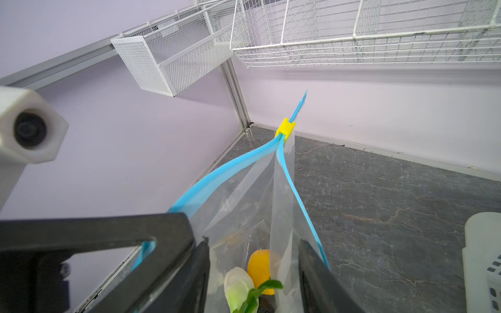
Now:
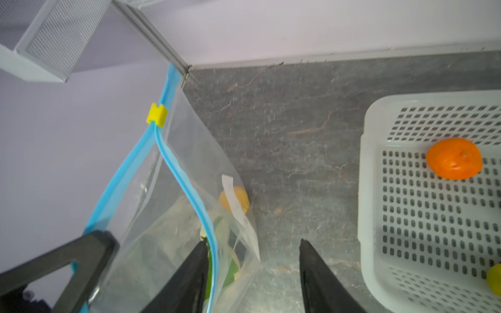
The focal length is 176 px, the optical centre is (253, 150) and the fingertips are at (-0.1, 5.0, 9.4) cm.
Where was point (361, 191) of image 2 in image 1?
out of view
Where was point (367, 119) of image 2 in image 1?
[469, 231]
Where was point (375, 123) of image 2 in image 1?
[482, 241]
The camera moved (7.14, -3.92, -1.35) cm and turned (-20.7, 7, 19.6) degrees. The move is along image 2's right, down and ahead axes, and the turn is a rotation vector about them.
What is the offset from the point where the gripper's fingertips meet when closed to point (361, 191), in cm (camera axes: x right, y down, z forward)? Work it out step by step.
In image 1: out of view, so can't triangulate
Estimated depth ≈ 24.5 cm
Right of the camera ≈ 15.1 cm
Down from the camera ≈ 5.3 cm
From the fingertips = (right, down, depth) - fingertips = (15.1, 5.3, 24.5) - (-0.1, 5.0, 9.4) = (15.2, 0.3, 15.1) cm
Is that point where the fingertips would close? no
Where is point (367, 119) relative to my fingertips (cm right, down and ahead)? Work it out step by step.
In image 1: (469, 231)
Lens distortion: small
With the camera's turn undone = (469, 231) rotated by (20.7, -7, -19.6) degrees = (421, 97)
Shift in x = 421 - 367 = 54 px
Pixels from centre = 421 - 253 = 168 px
Depth = (focal length * move right - pixels from centre * move ahead) / shift = (176 * 7.14 - 168 * (-1.35)) / 54 = (1256.64 - (-226.8)) / 54 = 1483.44 / 54 = 27.5 cm
Right of the camera ≈ 17.8 cm
Down from the camera ≈ -4.6 cm
From the fingertips = (right, down, depth) - fingertips = (17.8, -4.6, 27.5) - (-0.1, 5.0, 9.4) = (17.9, -9.6, 18.1) cm
Is that point where the fingertips would close? no
